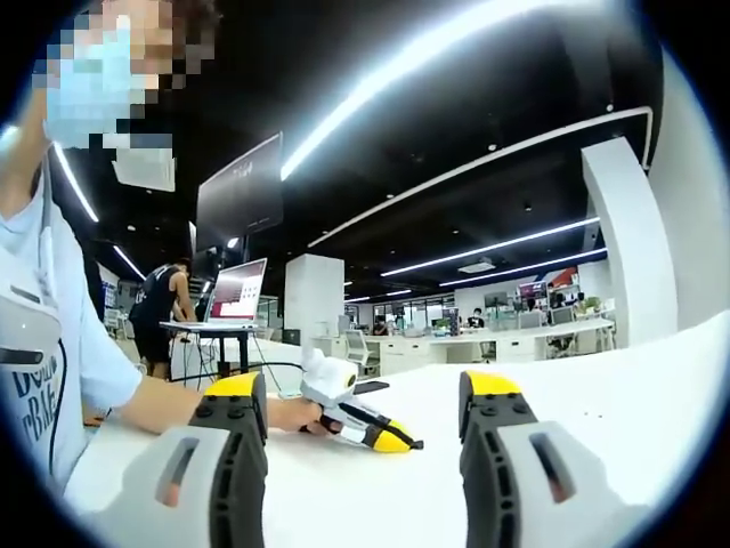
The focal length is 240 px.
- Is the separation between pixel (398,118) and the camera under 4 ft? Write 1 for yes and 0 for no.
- 0
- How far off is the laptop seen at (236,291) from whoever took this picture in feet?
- 2.7 ft
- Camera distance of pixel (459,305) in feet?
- 16.5 ft
